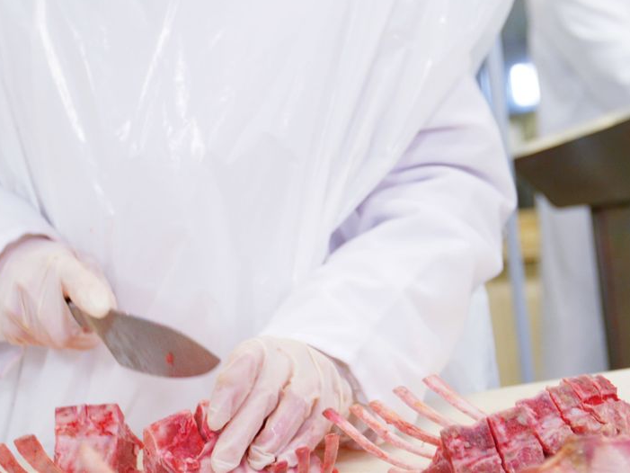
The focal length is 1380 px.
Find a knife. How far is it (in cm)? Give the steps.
Pixel: (147, 345)
Edges: (66, 302), (211, 368)
Apparent span = √((211 − 66)² + (368 − 302)²) = 159 px
Actual span ≈ 14.4 cm
Depth = focal length × actual span / apparent span = 1380 × 14.4 / 159 = 125.0 cm
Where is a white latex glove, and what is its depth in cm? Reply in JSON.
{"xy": [39, 297], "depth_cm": 128.9}
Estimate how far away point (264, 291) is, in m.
1.375
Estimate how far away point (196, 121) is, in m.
1.351
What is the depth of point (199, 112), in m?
1.353
